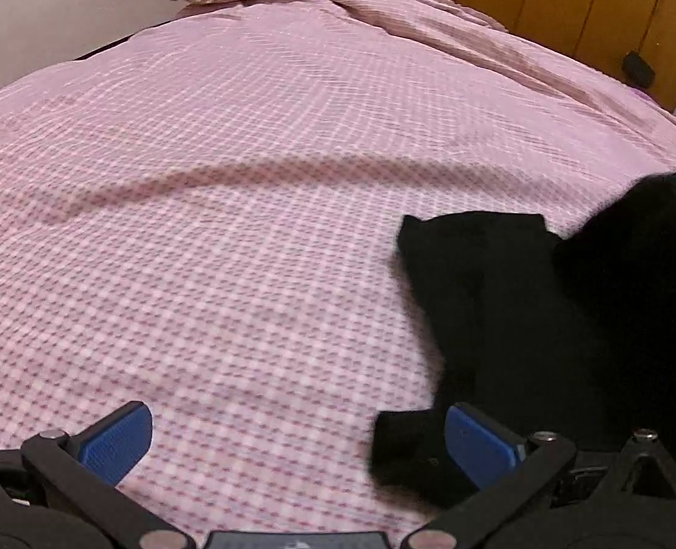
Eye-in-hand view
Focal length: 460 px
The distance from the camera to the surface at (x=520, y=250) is 326 mm.
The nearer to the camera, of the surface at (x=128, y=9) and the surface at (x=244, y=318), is the surface at (x=244, y=318).
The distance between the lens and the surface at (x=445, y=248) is 314 mm.
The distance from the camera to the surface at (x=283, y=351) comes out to 231 mm.
